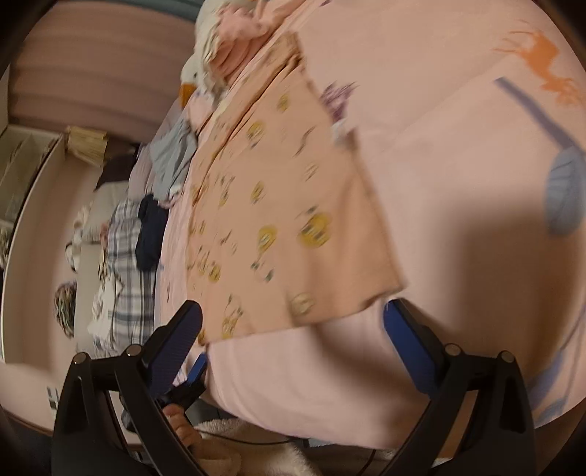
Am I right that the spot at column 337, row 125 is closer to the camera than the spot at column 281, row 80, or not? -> yes
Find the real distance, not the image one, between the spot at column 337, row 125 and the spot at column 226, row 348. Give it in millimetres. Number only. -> 249
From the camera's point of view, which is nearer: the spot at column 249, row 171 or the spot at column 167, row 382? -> spot at column 167, row 382
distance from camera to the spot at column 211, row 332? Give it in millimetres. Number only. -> 259
